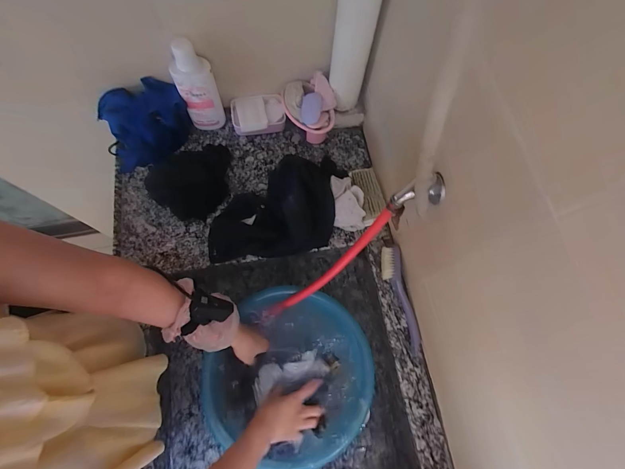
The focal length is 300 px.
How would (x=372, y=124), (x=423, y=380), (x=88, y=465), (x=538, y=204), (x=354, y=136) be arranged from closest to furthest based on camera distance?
(x=88, y=465), (x=538, y=204), (x=423, y=380), (x=372, y=124), (x=354, y=136)

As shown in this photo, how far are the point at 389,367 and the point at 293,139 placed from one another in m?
0.611

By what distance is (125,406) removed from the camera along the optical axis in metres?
0.440

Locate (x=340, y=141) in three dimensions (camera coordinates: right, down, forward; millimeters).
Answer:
(71, -235, 766)

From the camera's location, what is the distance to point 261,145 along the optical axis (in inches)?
29.62

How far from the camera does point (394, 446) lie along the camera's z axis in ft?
2.331

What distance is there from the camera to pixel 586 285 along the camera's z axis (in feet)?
1.680

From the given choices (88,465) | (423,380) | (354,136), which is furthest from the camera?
(354,136)

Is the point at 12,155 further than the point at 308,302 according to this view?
Yes

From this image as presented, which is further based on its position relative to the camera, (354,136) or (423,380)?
(354,136)

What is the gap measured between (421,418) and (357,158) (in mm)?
572

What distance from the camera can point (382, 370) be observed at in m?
0.754

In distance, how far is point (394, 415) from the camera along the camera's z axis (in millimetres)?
728

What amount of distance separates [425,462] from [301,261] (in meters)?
0.489

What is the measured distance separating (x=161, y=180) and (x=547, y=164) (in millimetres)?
680

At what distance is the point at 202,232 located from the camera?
66.9cm

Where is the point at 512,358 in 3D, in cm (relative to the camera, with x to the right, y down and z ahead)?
(37.9, 23.4, 57.7)

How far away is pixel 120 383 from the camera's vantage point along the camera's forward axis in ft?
1.449

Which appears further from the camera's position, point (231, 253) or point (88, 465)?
point (231, 253)

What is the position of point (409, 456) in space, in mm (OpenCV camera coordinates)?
(219, 500, 687)

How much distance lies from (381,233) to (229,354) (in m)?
0.429

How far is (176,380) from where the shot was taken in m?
0.728

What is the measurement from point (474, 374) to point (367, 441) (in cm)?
30.0
